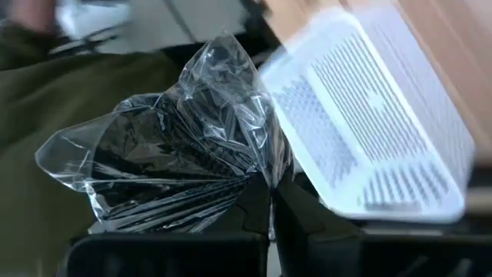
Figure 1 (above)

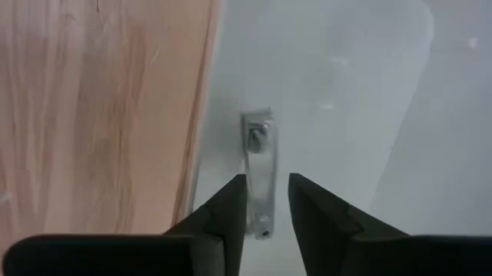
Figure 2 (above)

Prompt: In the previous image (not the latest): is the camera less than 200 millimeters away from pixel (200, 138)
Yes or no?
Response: yes

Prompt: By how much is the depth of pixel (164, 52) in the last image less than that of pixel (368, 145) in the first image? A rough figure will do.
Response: 197 millimeters

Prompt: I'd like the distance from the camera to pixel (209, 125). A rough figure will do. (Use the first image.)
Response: about 107 millimeters

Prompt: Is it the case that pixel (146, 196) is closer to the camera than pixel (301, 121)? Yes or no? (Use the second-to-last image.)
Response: yes

